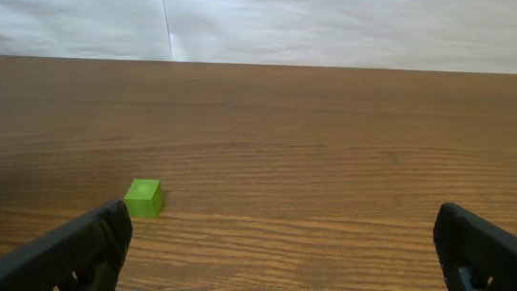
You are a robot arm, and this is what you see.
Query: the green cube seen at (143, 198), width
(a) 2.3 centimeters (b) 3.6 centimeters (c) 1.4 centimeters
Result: b
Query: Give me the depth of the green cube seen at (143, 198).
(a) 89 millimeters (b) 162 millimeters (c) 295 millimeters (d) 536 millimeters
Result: c
